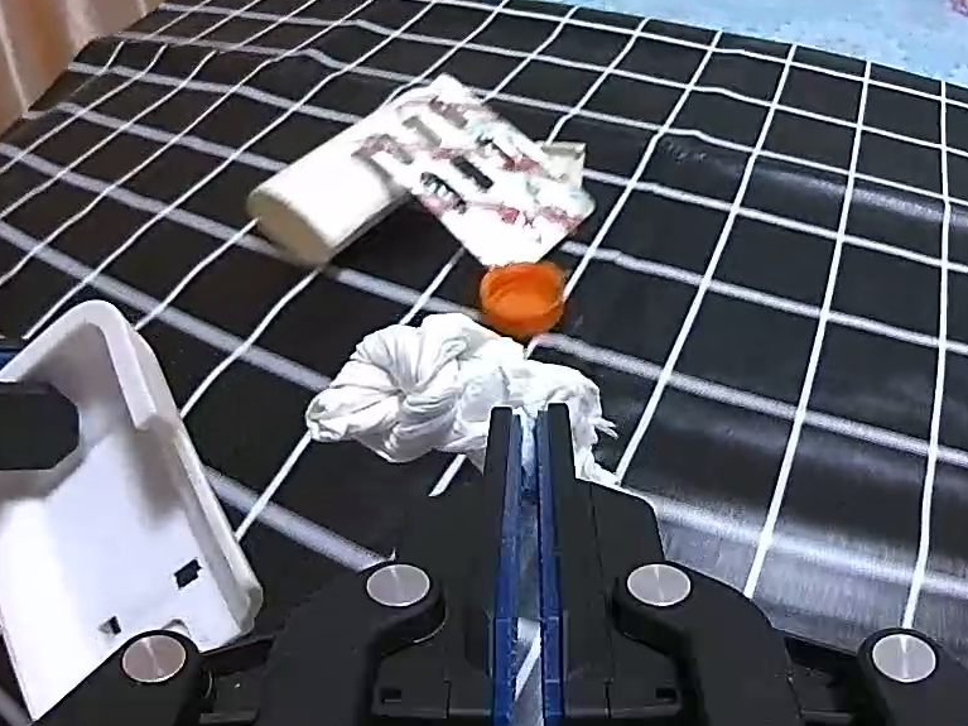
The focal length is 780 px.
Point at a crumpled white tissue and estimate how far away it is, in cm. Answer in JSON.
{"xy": [442, 393], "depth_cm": 12.4}
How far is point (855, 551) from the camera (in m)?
0.204
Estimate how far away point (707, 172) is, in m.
0.354
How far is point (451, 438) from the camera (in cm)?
12.5
